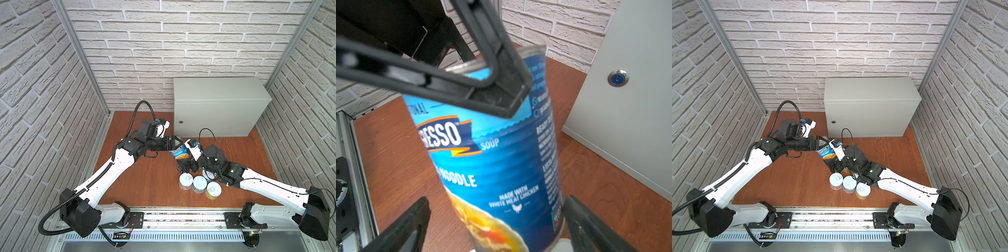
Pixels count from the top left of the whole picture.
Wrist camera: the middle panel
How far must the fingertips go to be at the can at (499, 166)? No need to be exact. Close to 5 cm.
